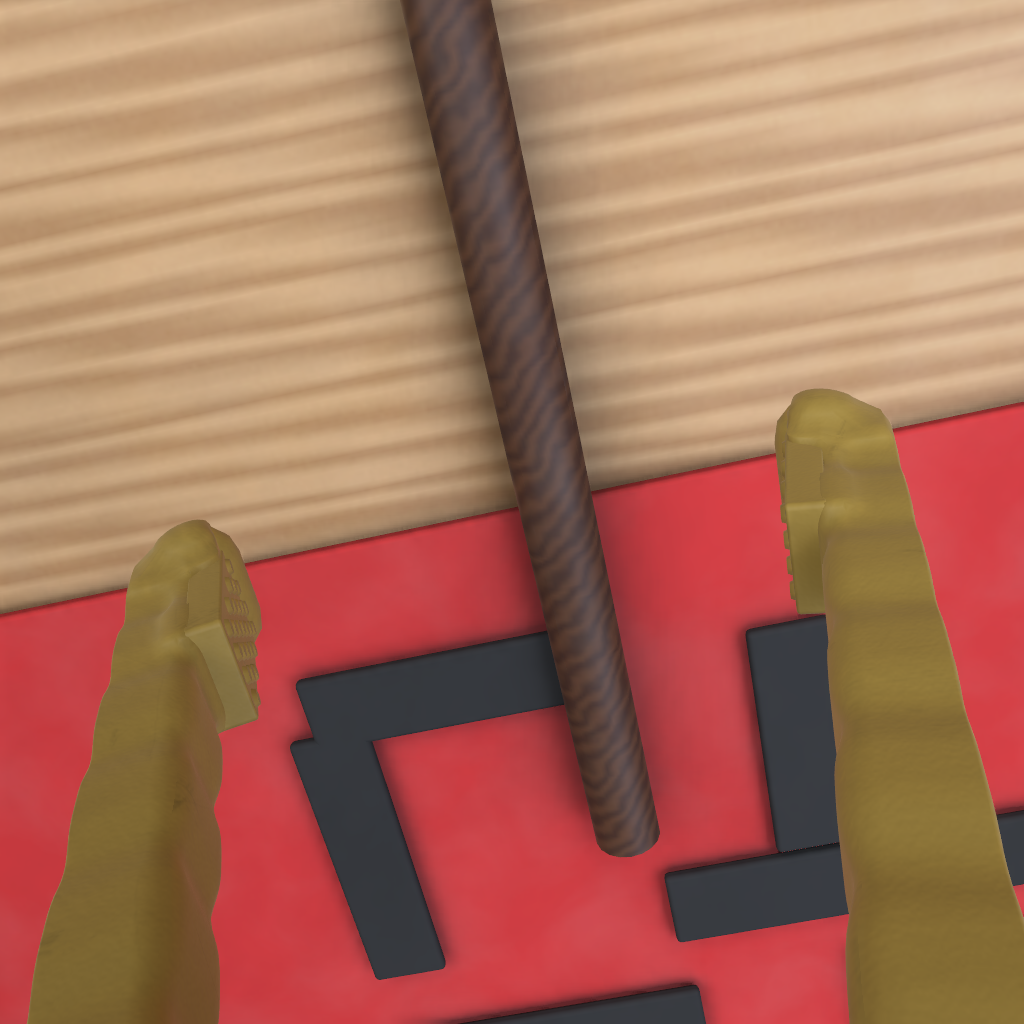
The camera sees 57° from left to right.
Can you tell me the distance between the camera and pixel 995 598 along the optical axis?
1.087 ft

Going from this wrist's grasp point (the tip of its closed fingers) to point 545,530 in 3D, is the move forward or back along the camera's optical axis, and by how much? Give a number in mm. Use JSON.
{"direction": "forward", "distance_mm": 122}

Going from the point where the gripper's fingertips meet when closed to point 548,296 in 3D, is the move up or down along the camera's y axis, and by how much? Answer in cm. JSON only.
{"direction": "up", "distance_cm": 6.4}

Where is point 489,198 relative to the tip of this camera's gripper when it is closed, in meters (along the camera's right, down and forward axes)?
(-0.006, -0.087, 0.086)

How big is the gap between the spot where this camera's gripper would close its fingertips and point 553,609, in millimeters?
138

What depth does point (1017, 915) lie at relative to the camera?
0.066 meters

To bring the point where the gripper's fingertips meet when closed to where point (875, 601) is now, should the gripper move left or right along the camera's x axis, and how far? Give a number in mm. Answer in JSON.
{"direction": "right", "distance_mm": 42}

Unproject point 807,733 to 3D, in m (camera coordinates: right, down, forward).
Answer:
(0.108, 0.081, 0.344)

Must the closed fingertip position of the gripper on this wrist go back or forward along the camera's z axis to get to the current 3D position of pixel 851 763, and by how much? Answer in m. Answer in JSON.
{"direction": "back", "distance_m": 0.089}

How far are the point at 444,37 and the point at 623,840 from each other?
0.867 ft

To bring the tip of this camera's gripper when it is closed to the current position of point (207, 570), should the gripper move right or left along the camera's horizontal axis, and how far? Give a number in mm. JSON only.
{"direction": "left", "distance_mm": 50}

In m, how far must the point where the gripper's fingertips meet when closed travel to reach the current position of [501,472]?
0.147

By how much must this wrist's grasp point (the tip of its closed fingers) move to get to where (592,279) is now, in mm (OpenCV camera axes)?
(26, -74, 122)

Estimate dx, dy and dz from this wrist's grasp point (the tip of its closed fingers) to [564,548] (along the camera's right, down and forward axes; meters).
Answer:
(0.017, 0.011, 0.123)

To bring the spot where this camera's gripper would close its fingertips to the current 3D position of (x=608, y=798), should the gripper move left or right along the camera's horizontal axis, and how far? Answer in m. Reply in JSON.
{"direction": "right", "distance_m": 0.035}

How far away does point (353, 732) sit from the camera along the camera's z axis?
34.2cm

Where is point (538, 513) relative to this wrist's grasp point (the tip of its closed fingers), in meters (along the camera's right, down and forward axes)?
(0.009, 0.000, 0.120)

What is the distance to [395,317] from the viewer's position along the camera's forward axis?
0.982 ft
